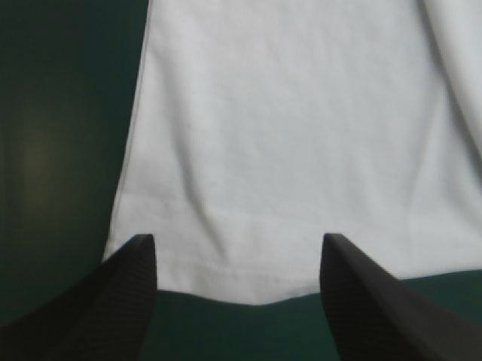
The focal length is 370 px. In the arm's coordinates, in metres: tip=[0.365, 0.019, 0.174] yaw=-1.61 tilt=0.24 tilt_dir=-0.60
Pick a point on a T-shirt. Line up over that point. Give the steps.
T-shirt: pixel (301, 135)
Spot straight below the gripper: (219, 195)
Gap right in the image ≈ 0.047 m
Gap up in the image ≈ 0.032 m
Image right, in the arm's axes = (cos(yaw), sin(yaw)) = (cos(-1.61), sin(-1.61)) = (-0.039, -0.999)
Image up, in the arm's axes = (-sin(yaw), cos(yaw)) = (0.999, -0.039)
Move = gap right × image right + gap up × image up = 0.047 × (-0.039, -0.999) + 0.032 × (0.999, -0.039) = (0.030, -0.048) m
New position = tip + move = (0.365, 0.019) + (0.030, -0.048) = (0.395, -0.029) m
Distance to move = √(0.030² + (-0.048)²) = 0.057 m
Lined up before moving (within 0.02 m)? 0.057 ≥ 0.02, so no
